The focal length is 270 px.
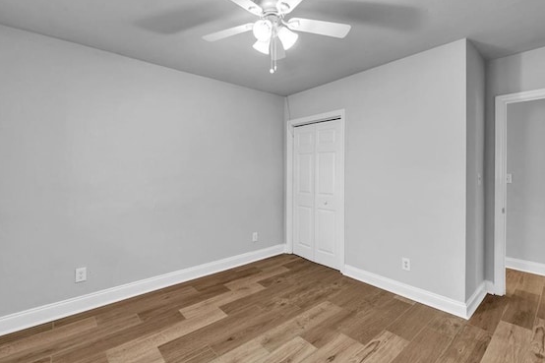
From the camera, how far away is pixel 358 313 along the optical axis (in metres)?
2.52

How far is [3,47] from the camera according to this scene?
2.12 metres

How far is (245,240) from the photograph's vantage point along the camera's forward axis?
3768 millimetres

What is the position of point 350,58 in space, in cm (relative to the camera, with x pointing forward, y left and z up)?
(277, -82, 130)

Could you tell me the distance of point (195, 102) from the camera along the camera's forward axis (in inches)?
127

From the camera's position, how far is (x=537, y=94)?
2.55 metres

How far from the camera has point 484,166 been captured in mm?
2850

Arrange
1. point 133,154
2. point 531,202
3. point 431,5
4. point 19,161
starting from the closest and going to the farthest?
1. point 431,5
2. point 19,161
3. point 133,154
4. point 531,202

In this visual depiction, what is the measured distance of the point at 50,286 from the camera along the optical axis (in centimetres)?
238

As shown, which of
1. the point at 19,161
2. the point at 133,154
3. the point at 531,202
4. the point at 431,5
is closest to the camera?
the point at 431,5

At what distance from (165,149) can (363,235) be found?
2.51m

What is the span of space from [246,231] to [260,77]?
208 centimetres

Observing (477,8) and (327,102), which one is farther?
(327,102)

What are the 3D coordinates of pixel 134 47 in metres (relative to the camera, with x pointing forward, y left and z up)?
(2.51, 1.33, 1.29)

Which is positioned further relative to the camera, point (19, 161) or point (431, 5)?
point (19, 161)

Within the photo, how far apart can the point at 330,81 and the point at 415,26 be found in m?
1.40

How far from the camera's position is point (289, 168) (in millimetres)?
4205

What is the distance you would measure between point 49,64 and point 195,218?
2045 mm

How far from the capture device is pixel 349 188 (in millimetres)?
3326

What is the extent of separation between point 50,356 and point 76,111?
1.98 metres

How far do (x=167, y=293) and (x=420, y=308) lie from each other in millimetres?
2557

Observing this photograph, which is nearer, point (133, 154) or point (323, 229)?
point (133, 154)

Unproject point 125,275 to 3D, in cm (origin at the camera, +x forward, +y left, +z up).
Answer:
(279, 153, -97)
